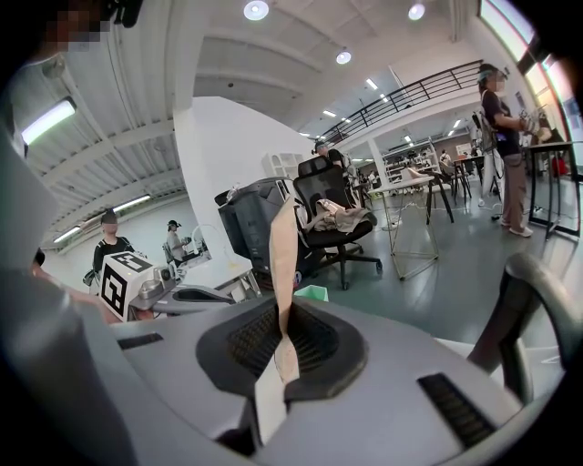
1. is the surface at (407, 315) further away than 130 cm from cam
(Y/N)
N
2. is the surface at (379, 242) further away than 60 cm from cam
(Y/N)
Y
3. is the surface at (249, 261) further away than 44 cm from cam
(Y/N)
Y
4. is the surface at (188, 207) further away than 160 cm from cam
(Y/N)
Y
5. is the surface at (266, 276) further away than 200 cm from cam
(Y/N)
N
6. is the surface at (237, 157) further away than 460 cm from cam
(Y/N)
N
